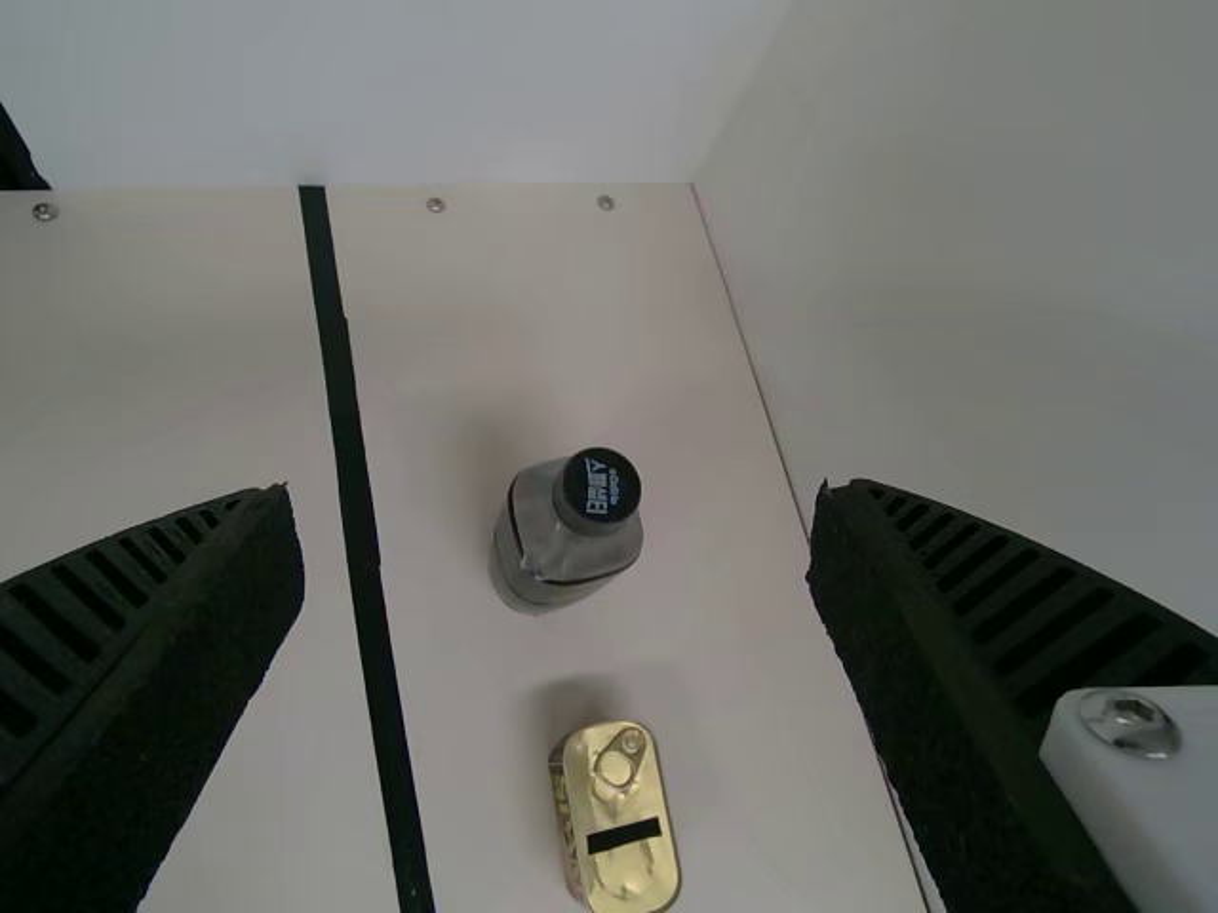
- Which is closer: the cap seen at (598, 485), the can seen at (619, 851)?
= cap
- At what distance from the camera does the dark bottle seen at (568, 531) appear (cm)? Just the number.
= 36.0
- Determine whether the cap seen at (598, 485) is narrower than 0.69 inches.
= no
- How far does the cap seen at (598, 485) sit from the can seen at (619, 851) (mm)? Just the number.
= 208
